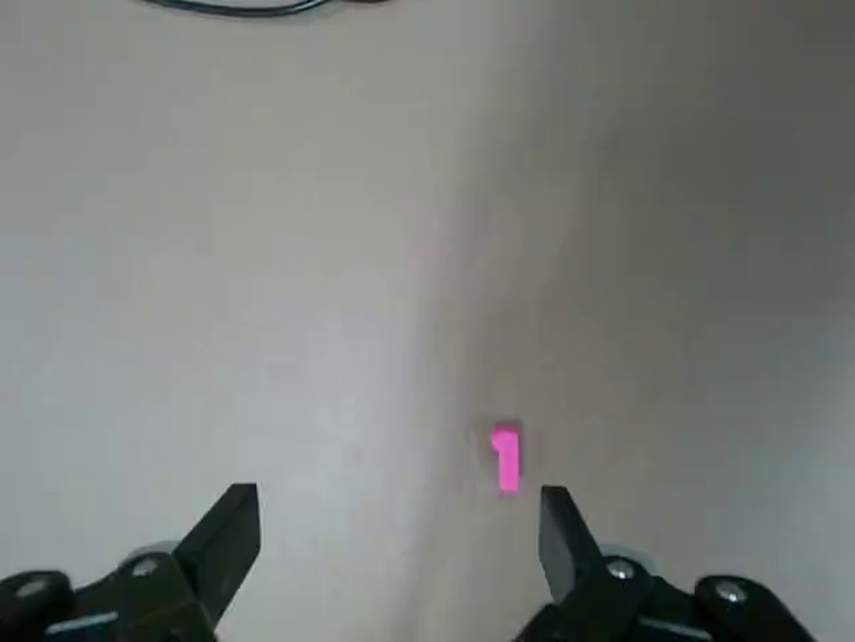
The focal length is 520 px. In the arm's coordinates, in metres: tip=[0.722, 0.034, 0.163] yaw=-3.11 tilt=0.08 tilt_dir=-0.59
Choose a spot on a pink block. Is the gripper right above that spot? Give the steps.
Pink block: at (505, 434)
Where the gripper would land: (438, 389)
Offset right in the image ≈ 0.040 m
Offset up in the image ≈ -0.025 m
Image right, in the arm's axes = (cos(yaw), sin(yaw)) = (cos(-3.11), sin(-3.11)) = (-1.000, -0.032)
Image up, in the arm's axes = (-sin(yaw), cos(yaw)) = (0.032, -1.000)
Move = offset right × image right + offset up × image up = 0.040 × (-1.000, -0.032) + (-0.025) × (0.032, -1.000) = (-0.041, 0.024) m
Goal = tip + move = (0.722, 0.034) + (-0.041, 0.024) = (0.681, 0.058) m
Distance to move = √((-0.041)² + 0.024²) = 0.048 m
Lined up (within 0.02 m)? 0.048 ≥ 0.02, so no
